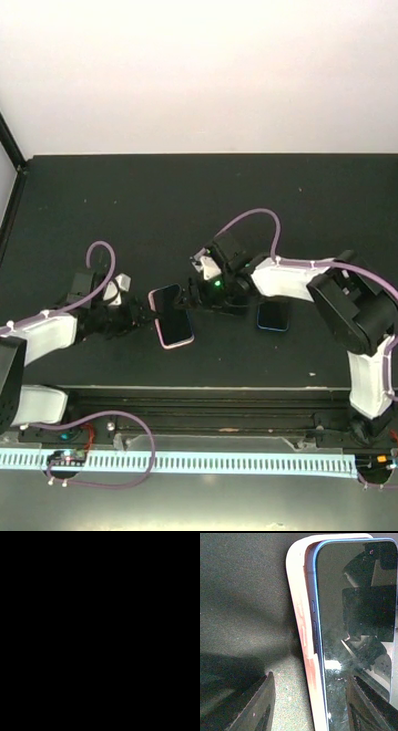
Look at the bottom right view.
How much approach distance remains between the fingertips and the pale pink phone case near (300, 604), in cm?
1.9 centimeters
